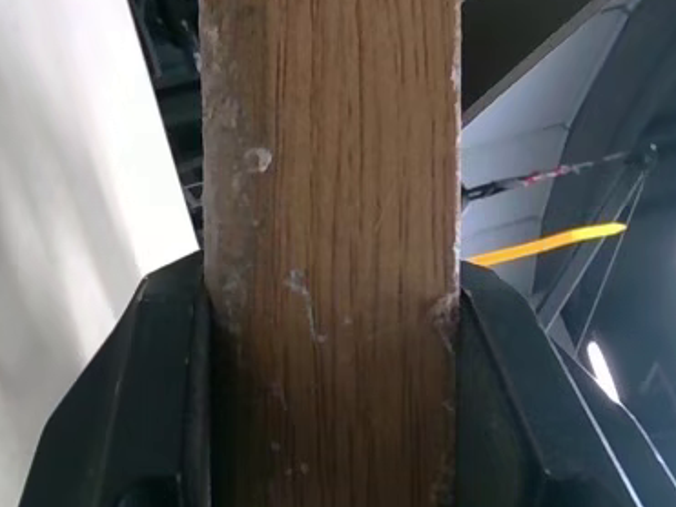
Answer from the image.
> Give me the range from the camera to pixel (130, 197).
0.490 meters
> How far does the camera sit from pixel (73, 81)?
0.429 meters
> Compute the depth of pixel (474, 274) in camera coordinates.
0.085 meters
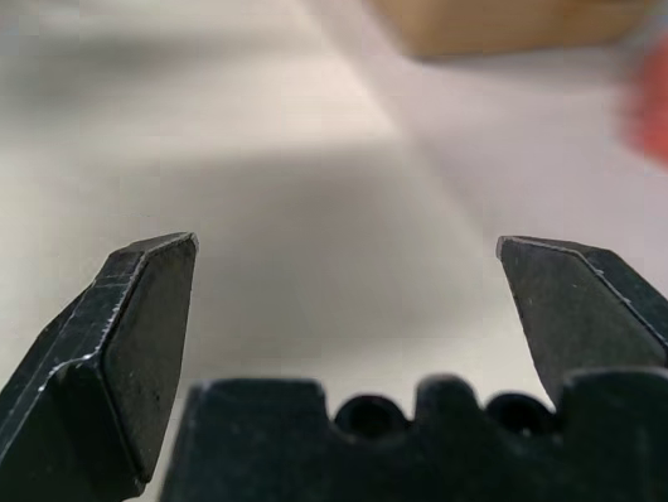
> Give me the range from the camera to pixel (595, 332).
0.072 meters
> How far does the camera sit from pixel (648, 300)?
0.068 meters
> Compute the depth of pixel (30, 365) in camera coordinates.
0.058 meters
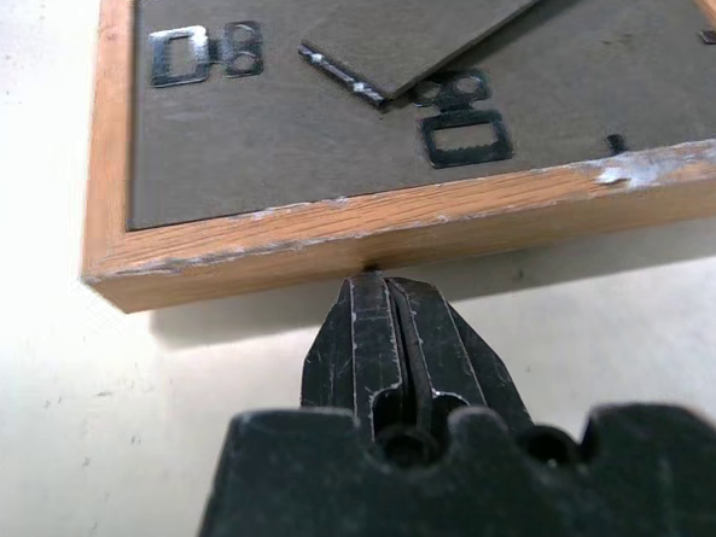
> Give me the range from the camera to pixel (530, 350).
0.112 meters
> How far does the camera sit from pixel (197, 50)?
0.127 meters
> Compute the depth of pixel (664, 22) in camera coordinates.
0.132 meters
